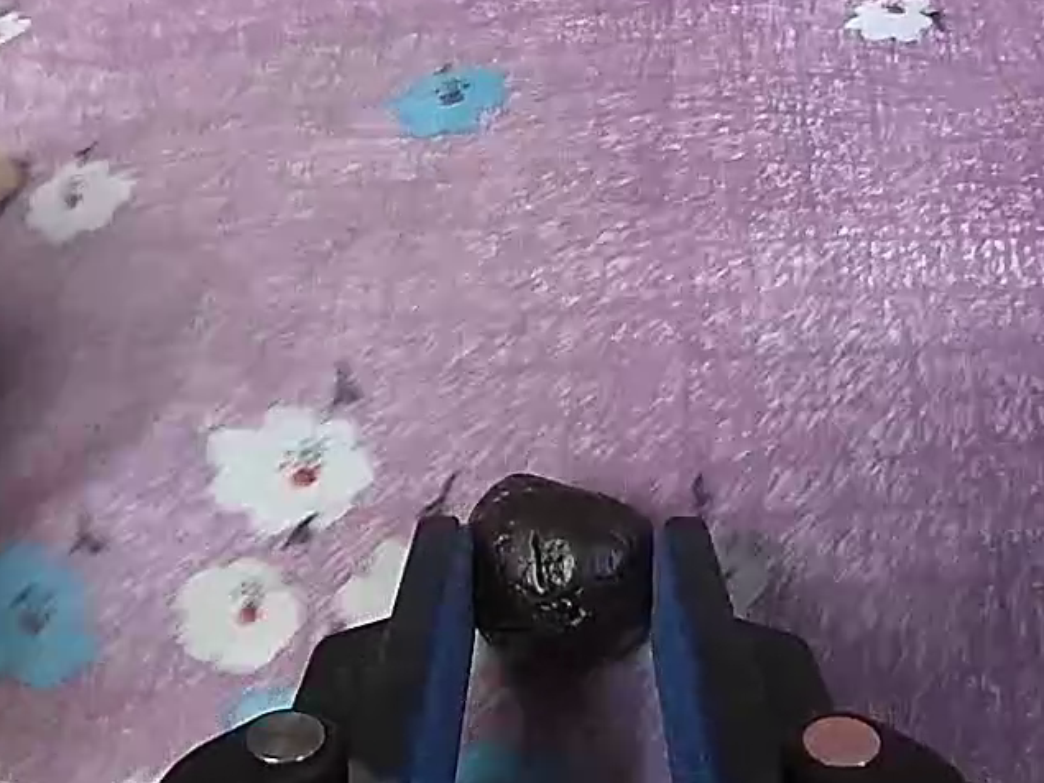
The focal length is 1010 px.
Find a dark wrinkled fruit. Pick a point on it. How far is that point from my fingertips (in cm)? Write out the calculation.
Where the fingertips would meet: pixel (558, 564), depth ≈ 12.9 cm
Dark wrinkled fruit: pixel (561, 556), depth ≈ 11.7 cm
Ahead = object depth − fingertip depth = 11.7 − 12.9 = -1.2 cm
Right of the fingertips ≈ 0.0 cm
Down from the fingertips ≈ -0.4 cm
Total distance = √(ahead² + right² + down²) = √((-1.2)² + 0.0² + (-0.4)²) = 1.3 cm
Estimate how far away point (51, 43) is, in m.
0.25
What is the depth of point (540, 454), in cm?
14.7
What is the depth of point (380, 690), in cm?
8.7
